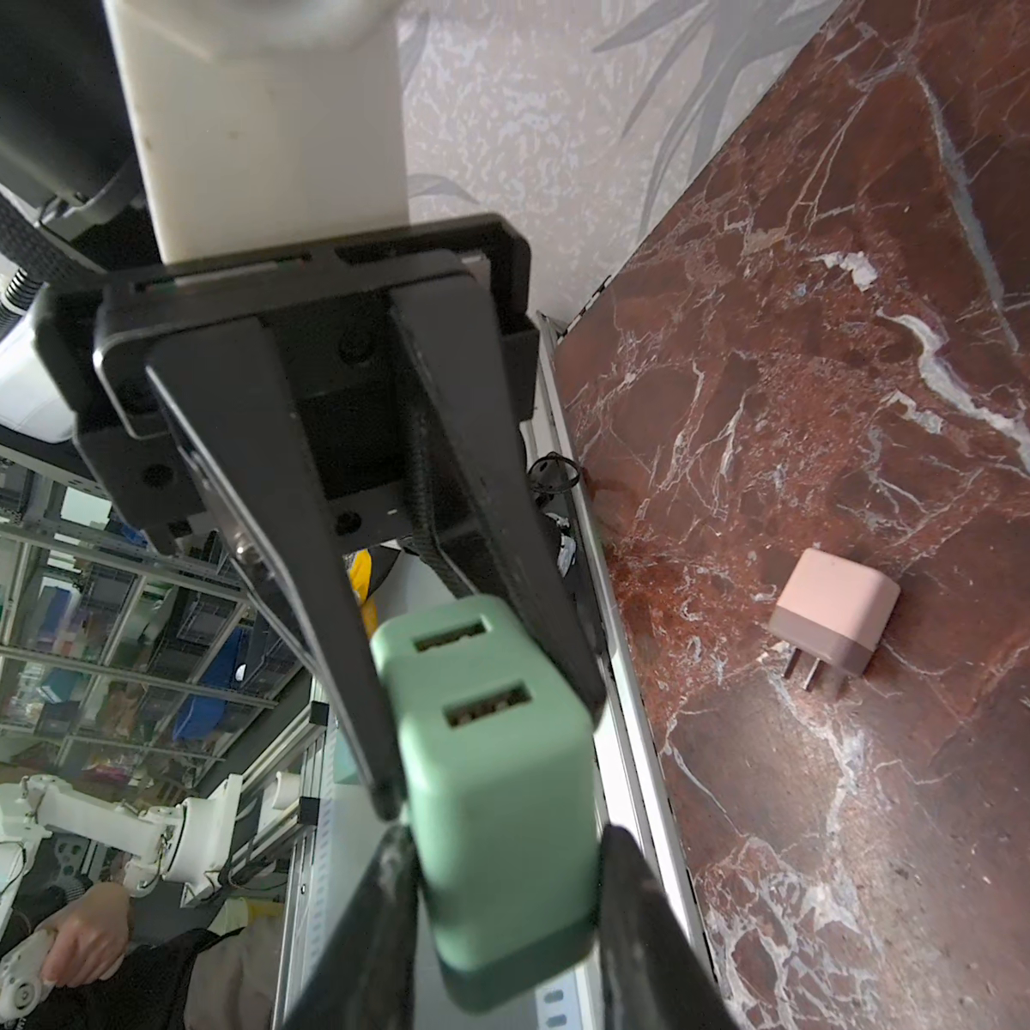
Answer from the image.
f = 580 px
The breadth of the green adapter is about 2.6 centimetres.
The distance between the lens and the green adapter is 8.2 centimetres.
